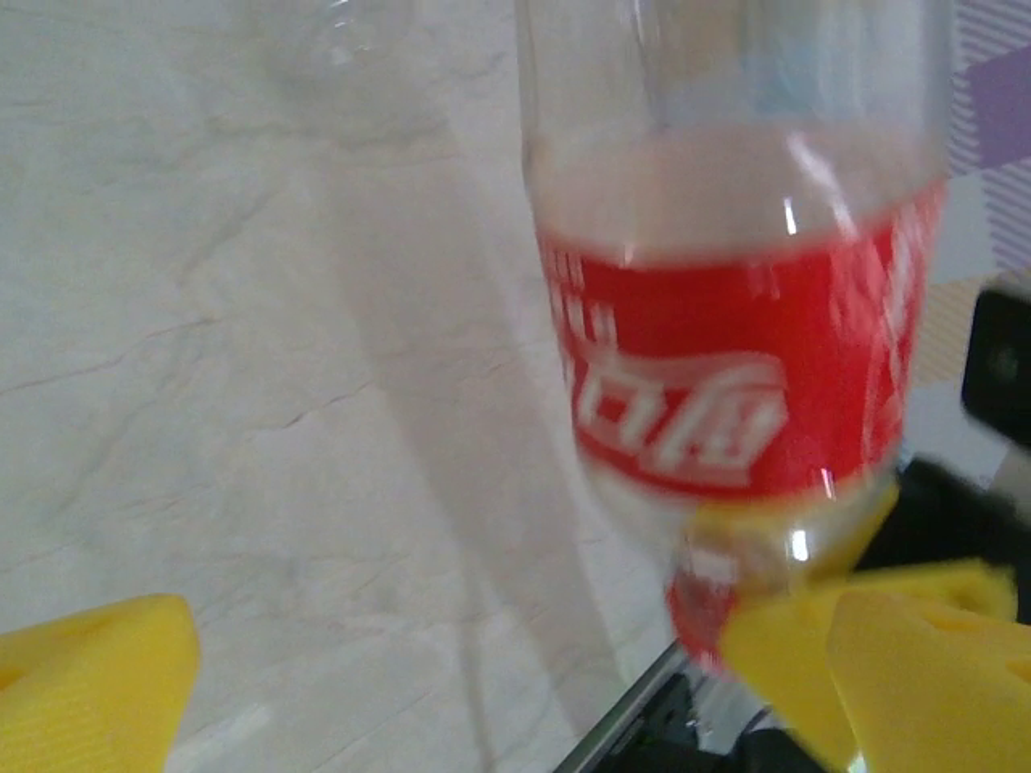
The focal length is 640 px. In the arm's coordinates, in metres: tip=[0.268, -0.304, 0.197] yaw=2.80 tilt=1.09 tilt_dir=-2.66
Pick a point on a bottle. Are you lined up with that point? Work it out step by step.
Bottle: pixel (685, 321)
Where the gripper would land if lowered vertically: (61, 591)
Error right in the picture ≈ 0.003 m
Error up in the picture ≈ 0.042 m
Picture right, in the arm's axes = (cos(yaw), sin(yaw)) = (cos(2.80), sin(2.80)) = (-0.942, 0.335)
Picture up, in the arm's axes = (-sin(yaw), cos(yaw)) = (-0.335, -0.942)
Move = error right × picture right + error up × picture up = 0.003 × (-0.942, 0.335) + 0.042 × (-0.335, -0.942) = (-0.017, -0.039) m
New position = tip + move = (0.268, -0.304) + (-0.017, -0.039) = (0.251, -0.343) m
Distance to move = √((-0.017)² + (-0.039)²) = 0.043 m
Lined up (within 0.02 m)? 0.043 ≥ 0.02, so no
